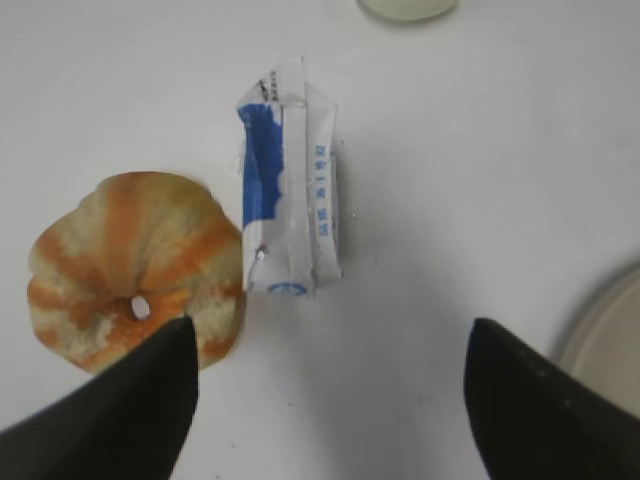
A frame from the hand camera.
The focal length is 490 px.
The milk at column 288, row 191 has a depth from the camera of 16 cm.
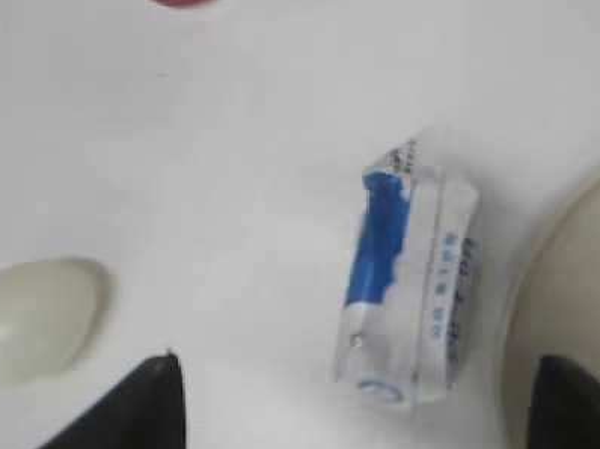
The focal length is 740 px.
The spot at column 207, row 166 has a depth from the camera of 33 cm.
